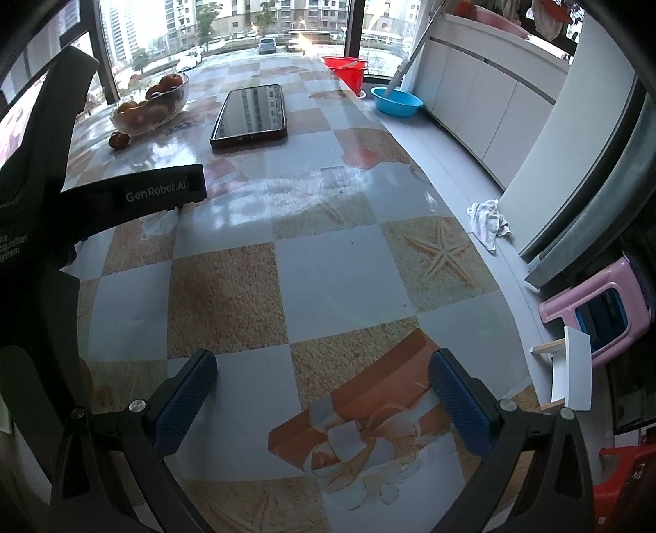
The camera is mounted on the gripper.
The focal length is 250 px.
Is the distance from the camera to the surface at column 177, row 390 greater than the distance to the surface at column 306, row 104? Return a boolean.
false
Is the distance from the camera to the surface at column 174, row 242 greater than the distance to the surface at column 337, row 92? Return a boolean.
false
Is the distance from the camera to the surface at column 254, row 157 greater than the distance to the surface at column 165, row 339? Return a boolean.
true
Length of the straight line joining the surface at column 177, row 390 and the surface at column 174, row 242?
0.12 meters
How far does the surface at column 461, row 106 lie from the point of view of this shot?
1.09 meters
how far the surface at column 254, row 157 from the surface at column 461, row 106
1.58 meters
